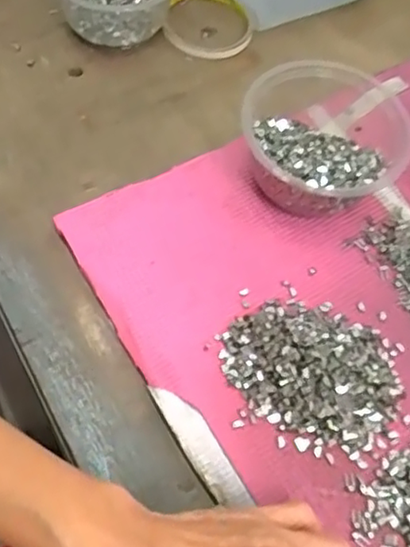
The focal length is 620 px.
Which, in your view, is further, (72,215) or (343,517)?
(72,215)

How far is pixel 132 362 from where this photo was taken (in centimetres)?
39.9

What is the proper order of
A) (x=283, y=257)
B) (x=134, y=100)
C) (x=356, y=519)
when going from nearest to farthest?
(x=356, y=519), (x=283, y=257), (x=134, y=100)

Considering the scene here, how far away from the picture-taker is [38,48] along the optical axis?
519 millimetres

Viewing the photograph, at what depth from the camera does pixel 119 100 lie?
0.506 metres

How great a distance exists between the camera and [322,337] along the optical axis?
0.396 metres

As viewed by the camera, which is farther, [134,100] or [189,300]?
[134,100]

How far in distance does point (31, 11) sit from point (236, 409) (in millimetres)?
395

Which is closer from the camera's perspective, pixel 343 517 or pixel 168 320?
pixel 343 517

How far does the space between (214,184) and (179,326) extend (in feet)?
0.377

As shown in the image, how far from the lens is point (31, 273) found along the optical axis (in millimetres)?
426

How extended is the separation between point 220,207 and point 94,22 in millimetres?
211

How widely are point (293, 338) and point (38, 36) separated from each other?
0.344 metres

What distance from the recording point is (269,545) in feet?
0.961

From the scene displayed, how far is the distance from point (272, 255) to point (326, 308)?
2.05 inches

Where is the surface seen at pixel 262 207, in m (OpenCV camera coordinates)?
(0.042, -0.048, 0.457)

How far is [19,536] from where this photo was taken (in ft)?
0.941

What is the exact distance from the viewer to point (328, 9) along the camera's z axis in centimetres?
57.4

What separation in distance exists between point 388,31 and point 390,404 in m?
0.362

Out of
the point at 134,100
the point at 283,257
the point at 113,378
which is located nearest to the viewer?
the point at 113,378

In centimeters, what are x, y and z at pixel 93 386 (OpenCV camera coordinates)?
(-7.1, 7.1, 39.5)

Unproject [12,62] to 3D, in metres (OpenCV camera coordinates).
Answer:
(-0.163, -0.178, 0.511)

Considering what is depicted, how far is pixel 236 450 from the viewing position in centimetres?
37.2
